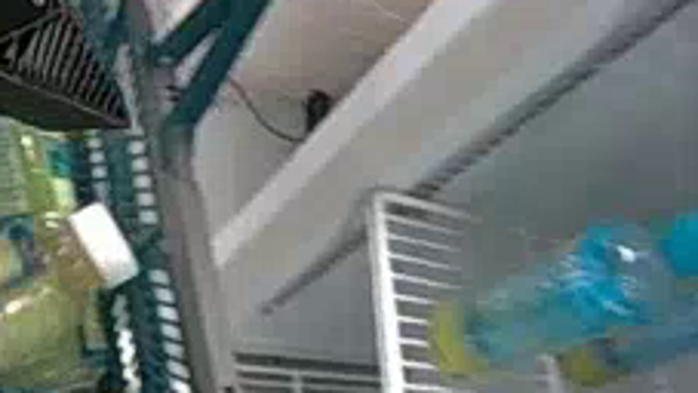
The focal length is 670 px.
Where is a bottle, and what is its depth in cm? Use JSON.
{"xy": [601, 287], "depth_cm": 37.6}
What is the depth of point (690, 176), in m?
0.553
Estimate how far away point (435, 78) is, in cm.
41.7
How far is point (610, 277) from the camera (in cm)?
37.3
